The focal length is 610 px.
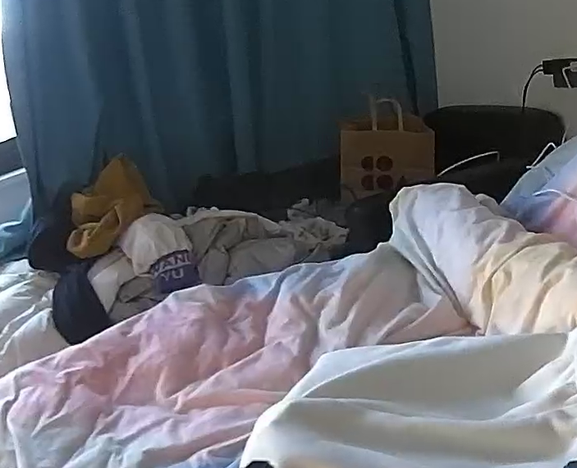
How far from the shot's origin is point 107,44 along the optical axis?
5.689 feet

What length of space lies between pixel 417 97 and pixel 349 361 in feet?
6.04

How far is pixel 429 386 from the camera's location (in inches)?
19.48

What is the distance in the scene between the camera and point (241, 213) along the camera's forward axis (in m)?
1.50

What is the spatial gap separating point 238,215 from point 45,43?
2.622 ft

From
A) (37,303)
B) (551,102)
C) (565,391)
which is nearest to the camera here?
(565,391)

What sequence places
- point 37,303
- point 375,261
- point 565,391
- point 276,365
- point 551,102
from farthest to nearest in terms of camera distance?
point 551,102 → point 37,303 → point 375,261 → point 276,365 → point 565,391

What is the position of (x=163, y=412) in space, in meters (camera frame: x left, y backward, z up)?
(0.138, -0.635, -0.184)

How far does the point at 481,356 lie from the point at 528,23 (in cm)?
163.9

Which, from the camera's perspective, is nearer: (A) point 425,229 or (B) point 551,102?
(A) point 425,229

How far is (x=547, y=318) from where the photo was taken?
585 millimetres

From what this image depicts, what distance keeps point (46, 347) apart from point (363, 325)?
862 mm

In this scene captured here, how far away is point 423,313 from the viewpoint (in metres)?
0.70

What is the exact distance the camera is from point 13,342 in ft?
4.12

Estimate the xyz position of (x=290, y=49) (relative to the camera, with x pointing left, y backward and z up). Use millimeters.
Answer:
(14, -2018, 617)

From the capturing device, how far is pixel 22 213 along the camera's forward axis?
5.635 feet

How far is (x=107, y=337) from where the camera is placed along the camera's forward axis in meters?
0.78

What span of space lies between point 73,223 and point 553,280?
127.8 centimetres

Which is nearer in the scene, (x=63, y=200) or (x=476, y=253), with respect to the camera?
(x=476, y=253)

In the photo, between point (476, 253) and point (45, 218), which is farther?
point (45, 218)

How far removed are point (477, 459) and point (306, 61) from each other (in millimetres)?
1800

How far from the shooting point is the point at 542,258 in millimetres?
641

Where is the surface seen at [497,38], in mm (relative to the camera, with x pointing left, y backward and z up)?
(-669, -1945, 684)
